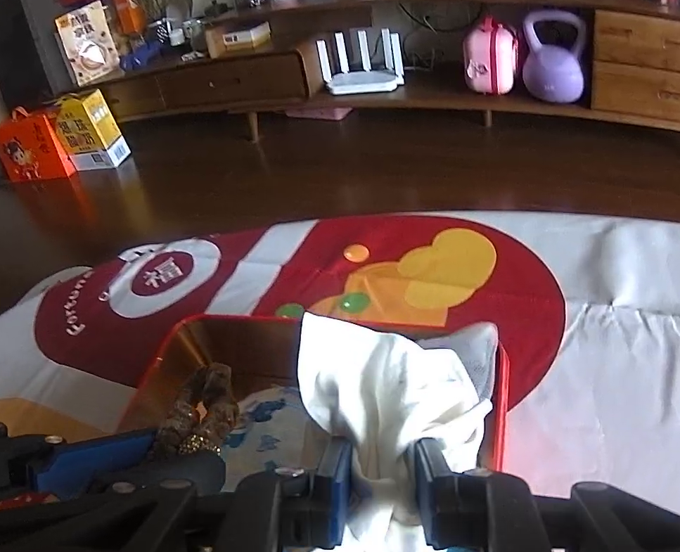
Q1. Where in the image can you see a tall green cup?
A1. I can't spot any tall green cup.

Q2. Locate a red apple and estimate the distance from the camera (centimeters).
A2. There isn't a red apple in this view.

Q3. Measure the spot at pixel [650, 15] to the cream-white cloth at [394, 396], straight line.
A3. about 137.1 centimetres

